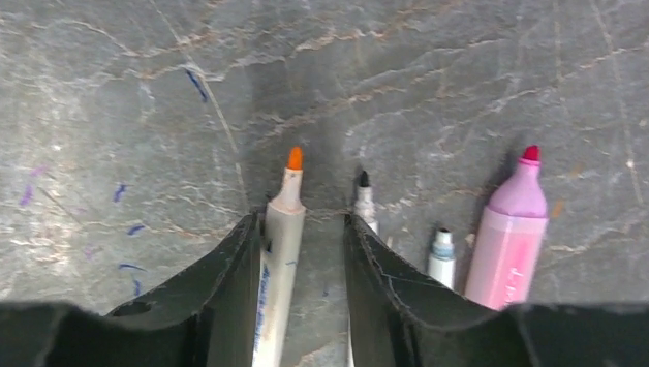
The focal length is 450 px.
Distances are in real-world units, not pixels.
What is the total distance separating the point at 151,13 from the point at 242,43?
2.8 cm

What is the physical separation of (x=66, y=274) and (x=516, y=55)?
17.1cm

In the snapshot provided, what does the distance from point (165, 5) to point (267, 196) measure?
2.66 inches

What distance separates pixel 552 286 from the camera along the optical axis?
0.625 feet

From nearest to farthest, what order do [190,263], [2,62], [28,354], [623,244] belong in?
[28,354] → [2,62] → [190,263] → [623,244]

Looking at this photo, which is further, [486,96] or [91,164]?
[486,96]

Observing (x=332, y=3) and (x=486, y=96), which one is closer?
(x=332, y=3)

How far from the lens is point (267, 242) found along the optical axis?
14.9 centimetres

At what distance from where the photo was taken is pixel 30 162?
133mm

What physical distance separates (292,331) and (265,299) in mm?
27

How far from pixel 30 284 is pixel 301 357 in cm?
9.9

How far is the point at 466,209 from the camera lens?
17.1cm

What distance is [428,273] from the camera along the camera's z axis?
174 millimetres

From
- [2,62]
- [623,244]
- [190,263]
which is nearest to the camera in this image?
[2,62]

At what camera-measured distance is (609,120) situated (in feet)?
0.57

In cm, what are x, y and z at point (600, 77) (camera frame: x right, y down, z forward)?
(10.3, -4.0, 16.8)

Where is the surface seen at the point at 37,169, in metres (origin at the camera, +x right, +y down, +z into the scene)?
(-0.089, -0.004, 0.134)

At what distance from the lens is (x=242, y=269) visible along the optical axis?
0.10m

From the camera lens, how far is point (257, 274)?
13.4cm

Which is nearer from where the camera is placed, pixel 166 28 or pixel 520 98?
pixel 166 28

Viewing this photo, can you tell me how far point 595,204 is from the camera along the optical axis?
0.18 meters

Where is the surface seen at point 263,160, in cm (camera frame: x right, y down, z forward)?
(-2.1, -0.8, 14.9)

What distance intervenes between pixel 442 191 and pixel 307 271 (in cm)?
5.8
